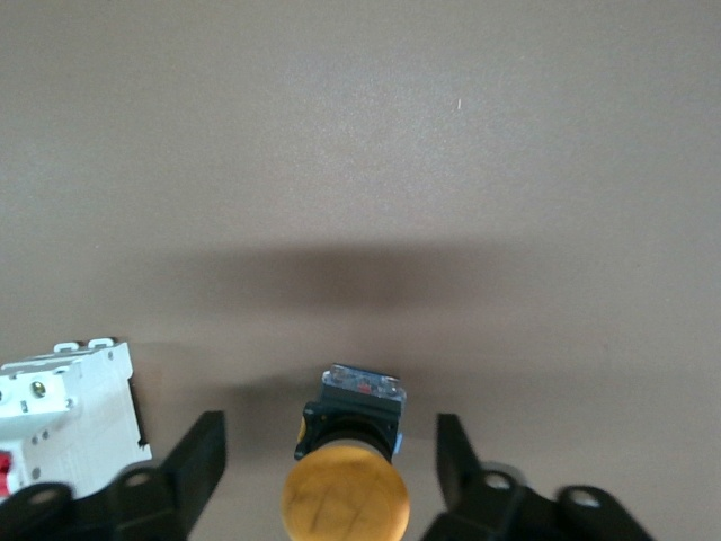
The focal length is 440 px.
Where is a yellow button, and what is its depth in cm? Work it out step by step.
Pixel: (343, 496)
Endpoints: (282, 492), (407, 492)
Apparent size = 407 - 282 = 125 px
True size: about 3.7 cm
Distance = focal length * true size / apparent size = 440 * 3.7 / 125 = 13.0 cm
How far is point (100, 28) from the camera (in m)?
0.18
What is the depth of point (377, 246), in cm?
19.2
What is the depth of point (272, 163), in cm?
18.9
